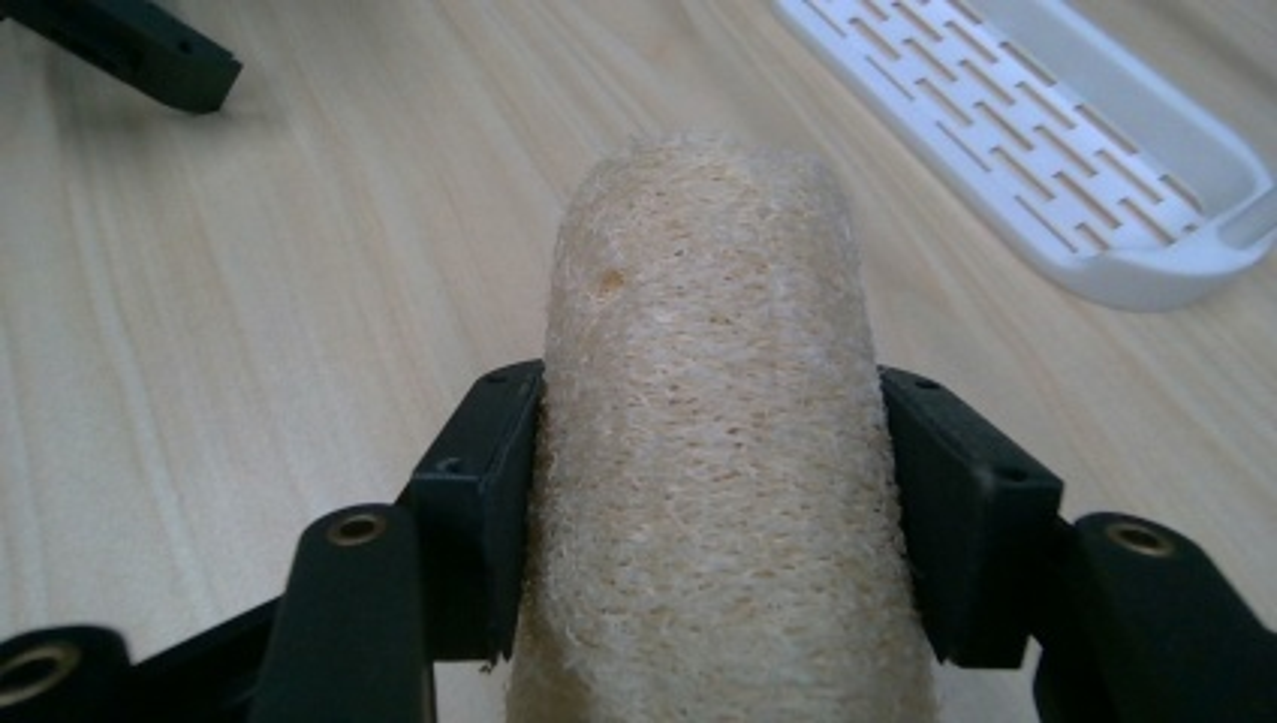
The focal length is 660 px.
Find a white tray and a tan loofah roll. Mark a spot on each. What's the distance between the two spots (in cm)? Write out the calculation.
White tray: pixel (1115, 182), depth ≈ 18.5 cm
Tan loofah roll: pixel (715, 610), depth ≈ 6.7 cm
Difference in the image plane ≈ 14.9 cm
Depth difference = 18.5 - 6.7 = 11.8 cm
Total distance = sqrt(difference in the image plane^2 + depth difference^2) = sqrt(14.9^2 + 11.8^2) = 19.0 cm
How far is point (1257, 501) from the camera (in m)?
0.146
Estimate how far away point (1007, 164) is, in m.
0.186
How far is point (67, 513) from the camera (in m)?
0.132
